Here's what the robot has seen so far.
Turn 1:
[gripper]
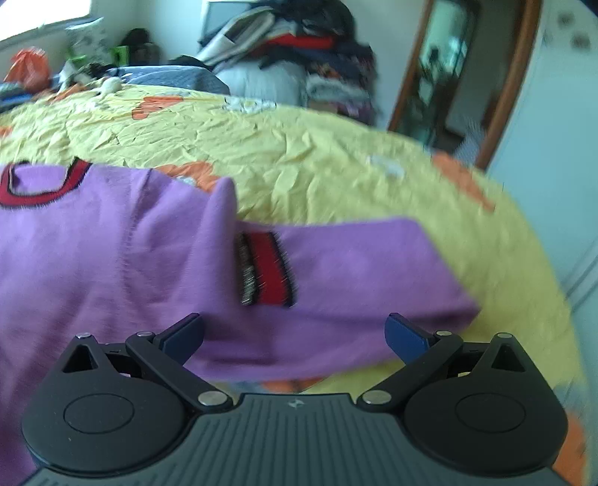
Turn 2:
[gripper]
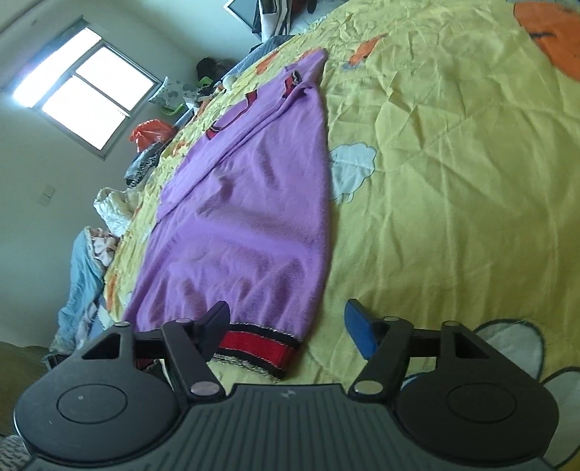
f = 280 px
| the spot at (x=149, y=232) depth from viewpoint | 0.644 m |
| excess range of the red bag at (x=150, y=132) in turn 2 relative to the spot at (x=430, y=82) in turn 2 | 1.486 m |
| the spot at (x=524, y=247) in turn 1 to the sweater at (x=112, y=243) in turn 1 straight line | 0.483 m |
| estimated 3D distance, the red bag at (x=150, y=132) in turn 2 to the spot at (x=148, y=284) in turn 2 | 1.663 m |
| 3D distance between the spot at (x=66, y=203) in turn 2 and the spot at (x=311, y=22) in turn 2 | 2.469 m |
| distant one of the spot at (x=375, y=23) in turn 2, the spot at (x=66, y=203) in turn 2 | the spot at (x=66, y=203) in turn 2 |
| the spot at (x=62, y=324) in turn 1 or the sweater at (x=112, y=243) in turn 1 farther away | the sweater at (x=112, y=243) in turn 1 |
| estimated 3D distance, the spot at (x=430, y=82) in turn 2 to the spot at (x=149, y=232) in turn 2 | 0.669 m |
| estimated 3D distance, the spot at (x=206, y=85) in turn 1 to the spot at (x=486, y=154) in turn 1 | 1.177 m |
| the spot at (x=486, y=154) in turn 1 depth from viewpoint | 0.990 m |
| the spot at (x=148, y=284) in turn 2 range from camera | 0.425 m |
